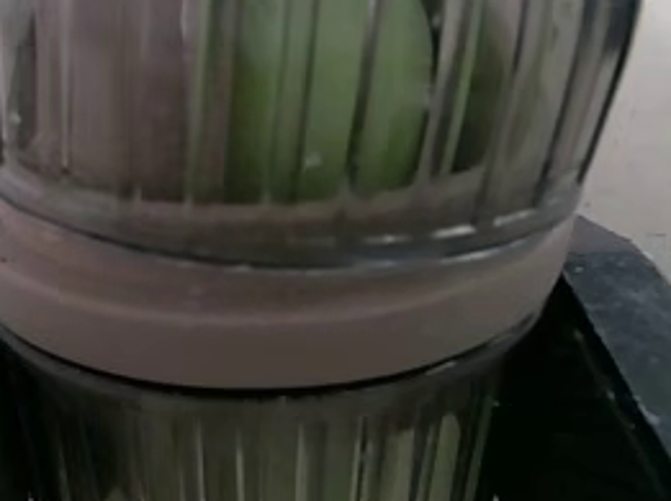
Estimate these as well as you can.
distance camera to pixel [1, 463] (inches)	3
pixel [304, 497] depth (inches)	3
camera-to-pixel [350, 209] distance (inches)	2
